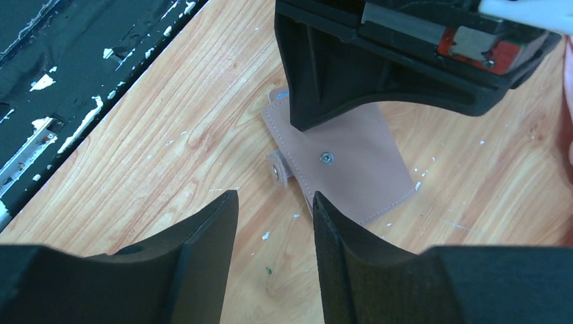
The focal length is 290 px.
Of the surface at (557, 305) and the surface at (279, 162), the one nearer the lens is the surface at (557, 305).
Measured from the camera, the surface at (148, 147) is 19.7 cm away.
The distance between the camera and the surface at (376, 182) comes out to 21.5 cm.
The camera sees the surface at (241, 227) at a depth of 20.7 cm.
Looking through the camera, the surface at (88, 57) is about 19.2 cm away.
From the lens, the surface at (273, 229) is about 21.1 cm away.
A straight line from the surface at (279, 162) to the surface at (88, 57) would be 14.6 cm long.
